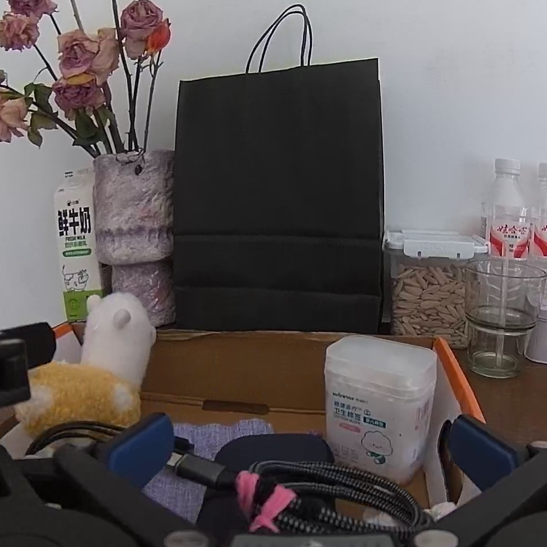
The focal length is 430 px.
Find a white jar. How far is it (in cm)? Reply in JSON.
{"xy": [380, 384], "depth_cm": 23.7}
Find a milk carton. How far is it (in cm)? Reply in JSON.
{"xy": [85, 278], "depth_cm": 56.5}
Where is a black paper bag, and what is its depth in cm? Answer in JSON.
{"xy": [278, 155], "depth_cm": 44.8}
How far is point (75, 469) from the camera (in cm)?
7.2
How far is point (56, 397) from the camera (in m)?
0.22
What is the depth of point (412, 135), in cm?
50.6
